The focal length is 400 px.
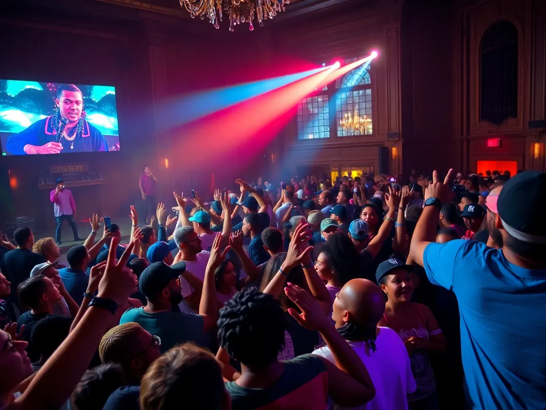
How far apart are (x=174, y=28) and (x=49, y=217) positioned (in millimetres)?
8533

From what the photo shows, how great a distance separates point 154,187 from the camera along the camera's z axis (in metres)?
13.5

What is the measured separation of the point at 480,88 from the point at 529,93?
1835mm

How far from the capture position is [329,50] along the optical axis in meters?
16.6

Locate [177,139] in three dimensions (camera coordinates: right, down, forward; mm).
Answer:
(-3973, -2715, 16528)

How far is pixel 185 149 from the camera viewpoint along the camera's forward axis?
16.7m

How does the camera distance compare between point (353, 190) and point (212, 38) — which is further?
point (212, 38)

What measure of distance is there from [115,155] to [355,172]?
377 inches

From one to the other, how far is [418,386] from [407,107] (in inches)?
568

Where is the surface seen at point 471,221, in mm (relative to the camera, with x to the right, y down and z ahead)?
(2163, 174, 4251)

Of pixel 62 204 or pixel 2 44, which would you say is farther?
pixel 2 44

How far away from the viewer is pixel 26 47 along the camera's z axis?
13.0 metres

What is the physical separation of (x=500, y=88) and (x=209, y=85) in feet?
37.7

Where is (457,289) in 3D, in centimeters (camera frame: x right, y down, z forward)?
(76, 35, 161)

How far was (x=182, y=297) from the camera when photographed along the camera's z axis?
2857 mm

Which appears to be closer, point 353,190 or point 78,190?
point 353,190

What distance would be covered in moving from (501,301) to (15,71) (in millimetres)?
15243

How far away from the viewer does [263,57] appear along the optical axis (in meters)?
18.0

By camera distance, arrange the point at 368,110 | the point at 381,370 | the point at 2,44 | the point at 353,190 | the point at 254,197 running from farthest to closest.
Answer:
the point at 368,110, the point at 2,44, the point at 353,190, the point at 254,197, the point at 381,370

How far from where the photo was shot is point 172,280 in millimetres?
2628

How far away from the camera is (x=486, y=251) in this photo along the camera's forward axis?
5.17 ft

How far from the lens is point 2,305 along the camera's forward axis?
3.31m

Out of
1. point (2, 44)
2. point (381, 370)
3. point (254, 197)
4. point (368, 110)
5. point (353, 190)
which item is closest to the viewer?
point (381, 370)
